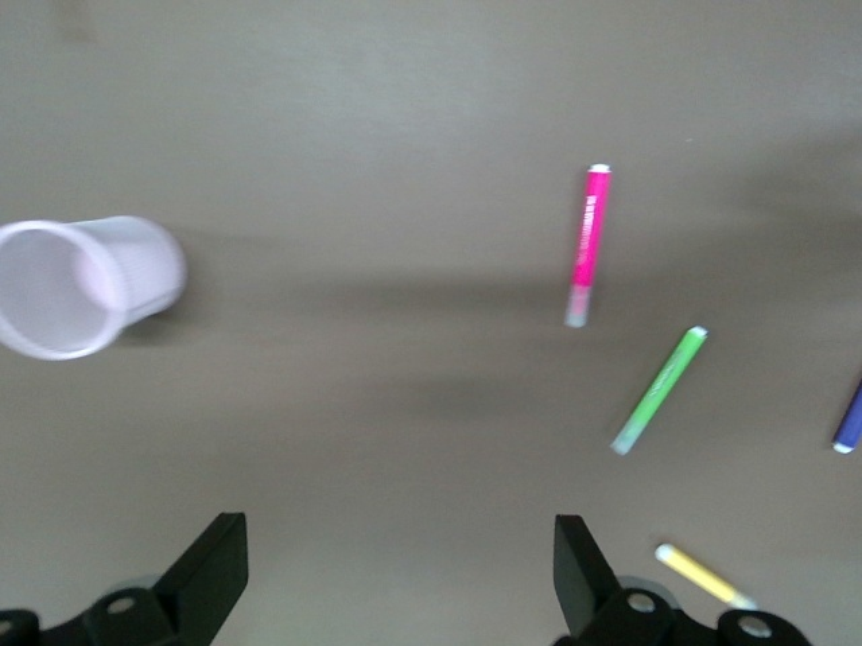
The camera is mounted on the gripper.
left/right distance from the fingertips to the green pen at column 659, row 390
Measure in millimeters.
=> 205 mm right
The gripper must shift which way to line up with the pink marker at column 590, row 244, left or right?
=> right
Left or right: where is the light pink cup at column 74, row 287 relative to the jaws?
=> left
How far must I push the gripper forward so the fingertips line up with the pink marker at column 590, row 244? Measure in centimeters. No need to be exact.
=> around 27 cm
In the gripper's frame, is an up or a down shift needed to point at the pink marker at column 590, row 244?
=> up
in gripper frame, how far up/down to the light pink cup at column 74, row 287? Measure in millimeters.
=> 73 mm up
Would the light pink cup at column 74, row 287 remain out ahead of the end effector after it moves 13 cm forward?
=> yes
